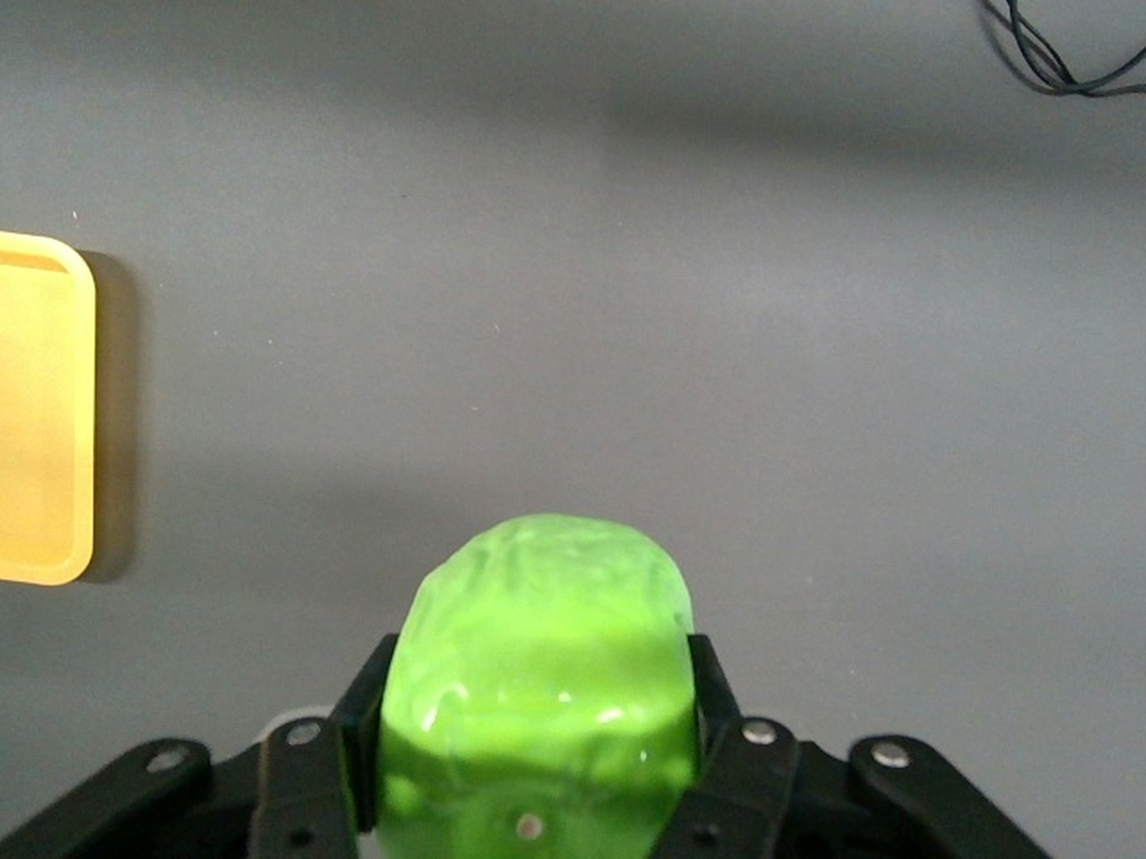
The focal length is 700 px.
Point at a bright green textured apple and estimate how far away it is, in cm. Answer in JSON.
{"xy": [539, 707], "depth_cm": 11.7}
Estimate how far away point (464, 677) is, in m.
0.12
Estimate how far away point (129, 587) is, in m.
0.56
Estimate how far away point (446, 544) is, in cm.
54.8
